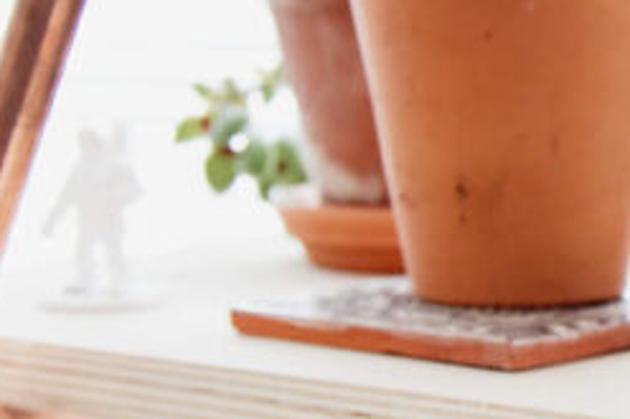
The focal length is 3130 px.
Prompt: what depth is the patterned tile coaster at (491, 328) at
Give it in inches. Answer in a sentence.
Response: The camera is 29.4 inches from the patterned tile coaster at (491, 328).

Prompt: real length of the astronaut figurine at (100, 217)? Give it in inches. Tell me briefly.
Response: About 1.9 inches.

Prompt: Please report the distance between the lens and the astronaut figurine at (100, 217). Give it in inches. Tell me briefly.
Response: Roughly 33.4 inches from the viewpoint.

